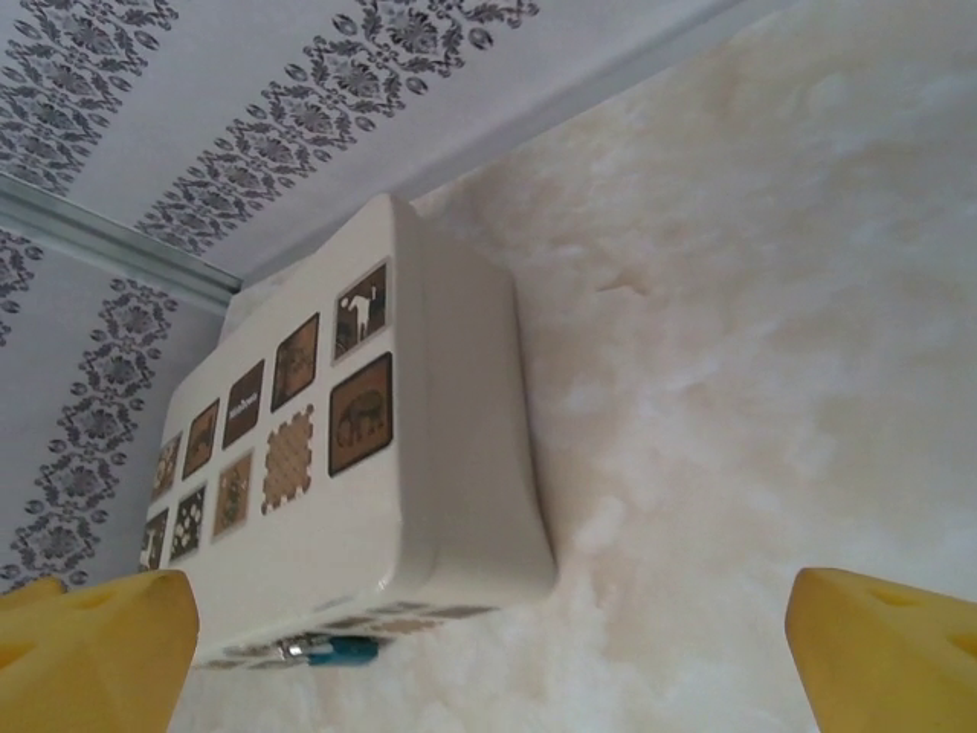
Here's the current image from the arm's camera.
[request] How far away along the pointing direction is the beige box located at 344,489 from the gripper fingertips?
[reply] The along-axis distance from the fingertips to the beige box located at 344,489 works out to 0.109 m.
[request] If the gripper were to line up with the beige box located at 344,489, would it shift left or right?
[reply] To center on the beige box located at 344,489, the arm must translate left.
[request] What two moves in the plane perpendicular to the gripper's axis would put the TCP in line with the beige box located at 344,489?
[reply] To center the beige box located at 344,489 on the tool axis, the gripper moves 0.052 m to the left and 0.060 m down.
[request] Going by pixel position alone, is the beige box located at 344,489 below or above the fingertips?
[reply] The beige box located at 344,489 appears above the fingertips in the image.
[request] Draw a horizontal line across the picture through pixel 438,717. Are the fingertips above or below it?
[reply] In the picture, the fingertips are above pixel 438,717.
